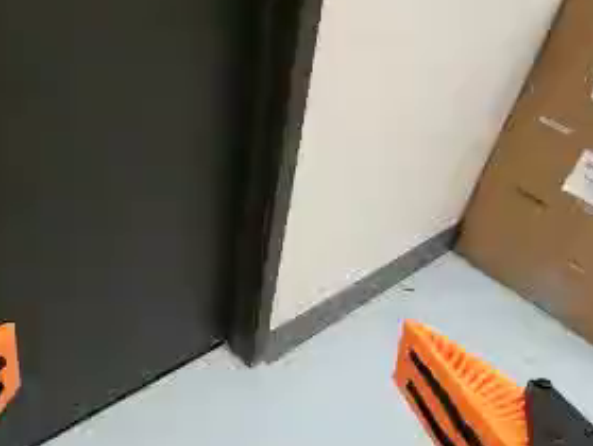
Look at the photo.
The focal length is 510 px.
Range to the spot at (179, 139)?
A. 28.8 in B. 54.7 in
A.
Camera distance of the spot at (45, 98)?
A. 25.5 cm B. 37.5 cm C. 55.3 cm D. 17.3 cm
C.
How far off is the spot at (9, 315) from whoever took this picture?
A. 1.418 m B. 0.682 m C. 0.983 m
B.
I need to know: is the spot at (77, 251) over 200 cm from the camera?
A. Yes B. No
B.
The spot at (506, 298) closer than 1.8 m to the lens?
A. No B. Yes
B.
